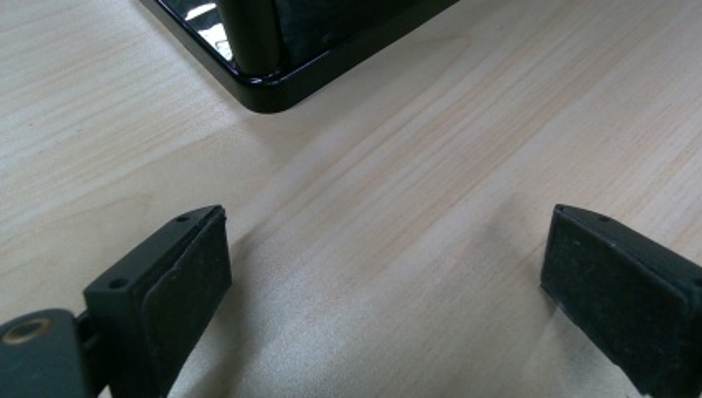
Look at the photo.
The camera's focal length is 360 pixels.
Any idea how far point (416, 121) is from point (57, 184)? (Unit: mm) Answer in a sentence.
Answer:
They're about 119 millimeters apart.
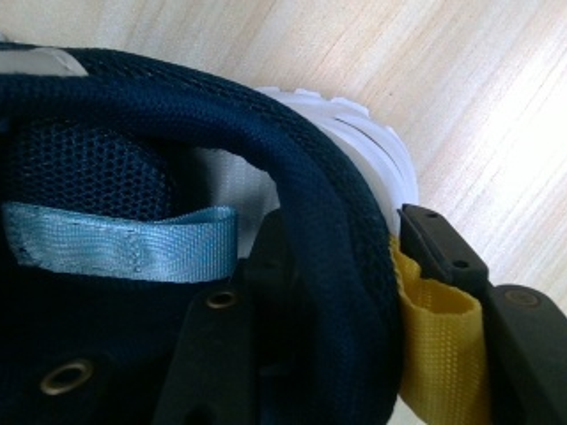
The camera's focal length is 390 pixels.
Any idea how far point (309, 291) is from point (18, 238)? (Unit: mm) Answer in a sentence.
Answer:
They're about 79 millimeters apart.
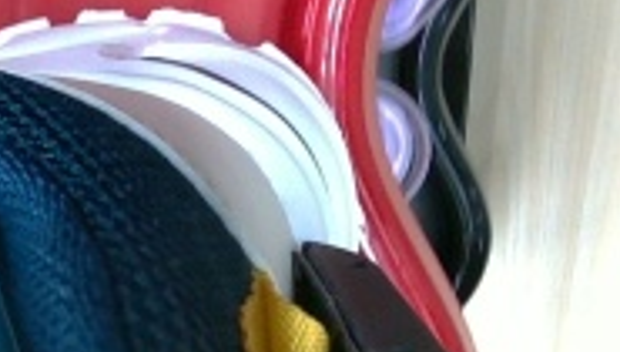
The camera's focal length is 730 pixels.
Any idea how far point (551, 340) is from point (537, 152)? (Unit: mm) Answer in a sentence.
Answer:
They're about 113 millimeters apart.
